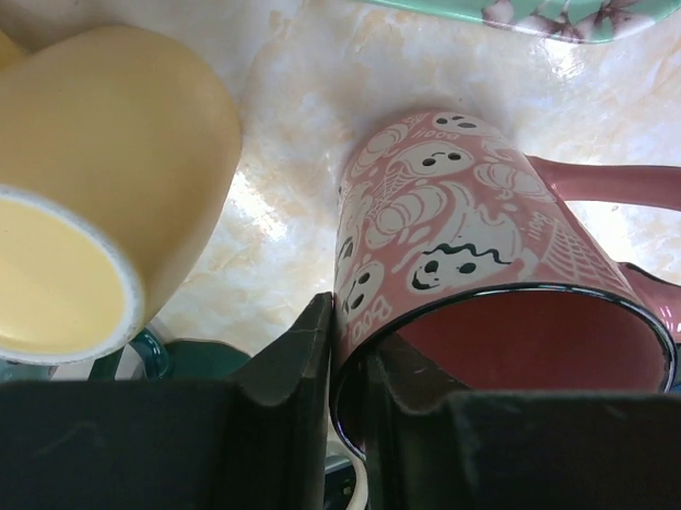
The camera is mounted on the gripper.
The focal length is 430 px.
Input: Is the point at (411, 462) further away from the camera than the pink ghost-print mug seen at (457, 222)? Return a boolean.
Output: false
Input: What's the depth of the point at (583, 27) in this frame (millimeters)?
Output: around 154 millimeters
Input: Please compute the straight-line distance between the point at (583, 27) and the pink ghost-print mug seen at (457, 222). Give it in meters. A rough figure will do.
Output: around 0.10 meters
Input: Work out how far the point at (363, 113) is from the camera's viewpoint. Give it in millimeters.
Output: around 183 millimeters
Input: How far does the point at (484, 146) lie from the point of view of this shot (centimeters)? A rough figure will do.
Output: around 14 centimeters
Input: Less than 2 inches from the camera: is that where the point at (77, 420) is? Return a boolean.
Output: true
